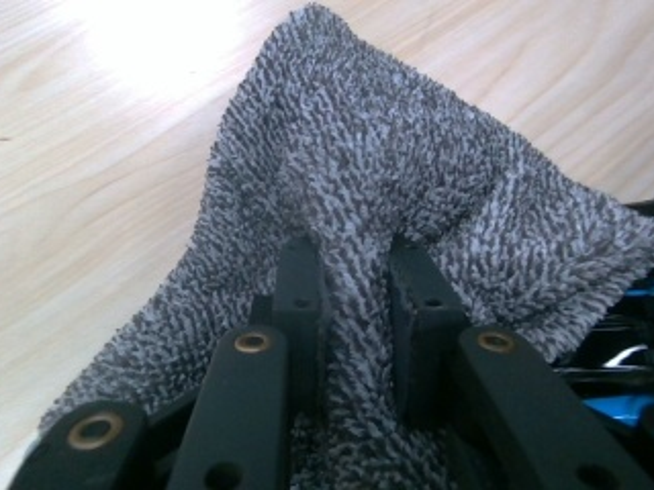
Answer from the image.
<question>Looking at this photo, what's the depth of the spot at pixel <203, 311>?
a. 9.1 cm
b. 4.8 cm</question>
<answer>a. 9.1 cm</answer>
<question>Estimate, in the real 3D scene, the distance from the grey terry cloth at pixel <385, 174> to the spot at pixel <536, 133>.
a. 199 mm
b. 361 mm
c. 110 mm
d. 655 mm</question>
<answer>c. 110 mm</answer>
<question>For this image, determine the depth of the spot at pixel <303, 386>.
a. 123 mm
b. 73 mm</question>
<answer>b. 73 mm</answer>
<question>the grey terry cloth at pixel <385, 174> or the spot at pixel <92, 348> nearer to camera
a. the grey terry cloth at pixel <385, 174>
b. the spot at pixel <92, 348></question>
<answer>a. the grey terry cloth at pixel <385, 174></answer>
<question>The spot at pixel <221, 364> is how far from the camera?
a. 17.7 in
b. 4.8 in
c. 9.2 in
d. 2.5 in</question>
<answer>d. 2.5 in</answer>
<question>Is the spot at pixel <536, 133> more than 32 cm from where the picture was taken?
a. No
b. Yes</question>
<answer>a. No</answer>
